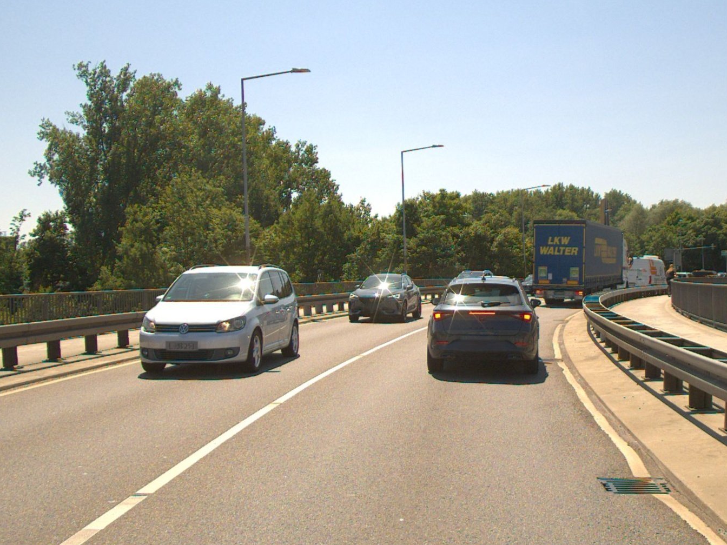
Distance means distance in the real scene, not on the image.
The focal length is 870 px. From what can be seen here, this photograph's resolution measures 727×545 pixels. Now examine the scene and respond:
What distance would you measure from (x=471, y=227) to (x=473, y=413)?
219 ft

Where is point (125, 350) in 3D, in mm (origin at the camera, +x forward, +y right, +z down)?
(16852, -4465, 1404)

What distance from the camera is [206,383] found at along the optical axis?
12.5 metres

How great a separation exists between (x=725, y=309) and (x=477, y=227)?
56602 mm

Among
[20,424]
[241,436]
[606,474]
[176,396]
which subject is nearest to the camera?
[606,474]

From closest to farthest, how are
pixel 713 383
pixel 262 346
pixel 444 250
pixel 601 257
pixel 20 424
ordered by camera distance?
pixel 713 383, pixel 20 424, pixel 262 346, pixel 601 257, pixel 444 250

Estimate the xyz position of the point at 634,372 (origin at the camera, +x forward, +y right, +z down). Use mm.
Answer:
(11981, 3783, 1339)

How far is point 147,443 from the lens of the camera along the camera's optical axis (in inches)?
318

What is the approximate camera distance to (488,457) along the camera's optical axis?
23.6ft

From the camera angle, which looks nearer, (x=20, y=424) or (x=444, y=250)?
(x=20, y=424)

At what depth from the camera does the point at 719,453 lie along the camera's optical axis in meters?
6.74

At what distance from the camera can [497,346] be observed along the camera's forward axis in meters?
12.4

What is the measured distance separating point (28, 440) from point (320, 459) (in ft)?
9.59

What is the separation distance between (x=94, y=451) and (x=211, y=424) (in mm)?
1373

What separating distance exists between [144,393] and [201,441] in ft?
12.3

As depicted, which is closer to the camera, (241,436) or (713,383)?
(713,383)

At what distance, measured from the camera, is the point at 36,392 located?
1165 cm

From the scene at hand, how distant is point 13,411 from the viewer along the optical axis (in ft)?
33.1

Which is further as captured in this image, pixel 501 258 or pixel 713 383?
pixel 501 258

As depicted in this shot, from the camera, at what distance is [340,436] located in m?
8.29

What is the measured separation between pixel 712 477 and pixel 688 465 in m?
0.39

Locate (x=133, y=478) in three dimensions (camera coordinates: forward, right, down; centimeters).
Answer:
(664, -171, 146)

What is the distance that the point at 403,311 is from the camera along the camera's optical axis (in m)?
28.2
